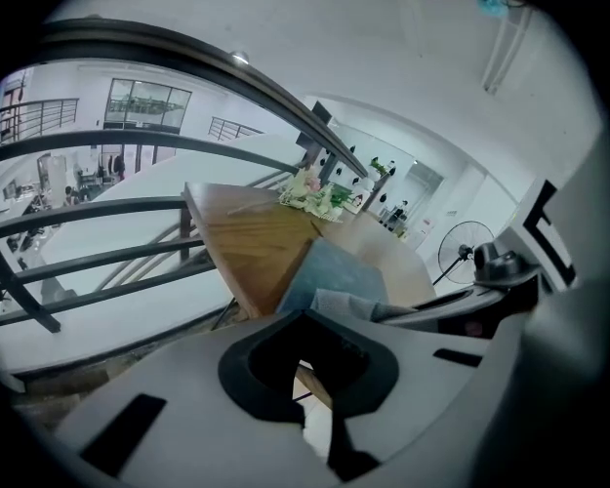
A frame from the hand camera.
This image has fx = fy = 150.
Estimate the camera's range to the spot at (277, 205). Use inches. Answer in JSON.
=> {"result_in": 12.8}
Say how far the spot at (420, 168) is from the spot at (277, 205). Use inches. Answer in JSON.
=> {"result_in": 180.2}
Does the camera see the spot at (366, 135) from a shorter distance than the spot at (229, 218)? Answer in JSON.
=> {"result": false}
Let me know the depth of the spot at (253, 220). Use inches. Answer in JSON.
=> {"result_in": 9.2}
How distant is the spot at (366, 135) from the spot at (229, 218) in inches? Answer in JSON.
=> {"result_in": 190.1}
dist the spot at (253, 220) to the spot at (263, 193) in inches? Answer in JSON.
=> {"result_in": 5.3}
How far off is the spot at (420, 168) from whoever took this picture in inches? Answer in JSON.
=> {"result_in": 120.9}
